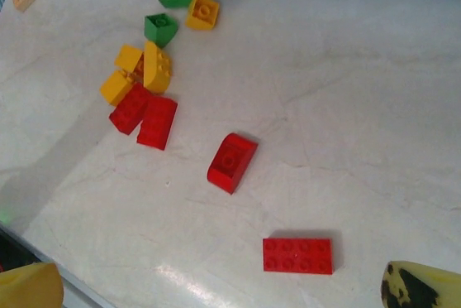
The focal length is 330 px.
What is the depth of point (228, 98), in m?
0.387
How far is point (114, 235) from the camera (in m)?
0.416
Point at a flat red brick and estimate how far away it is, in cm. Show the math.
Position in the image: (298, 255)
Opposite edges: (263, 256), (332, 256)
Size in pixels = 332 - 263 = 69 px
Real size ~ 6.4 cm
Depth = focal length * real size / size in pixels = 330 * 6.4 / 69 = 30.6 cm
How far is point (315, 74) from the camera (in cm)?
34.8
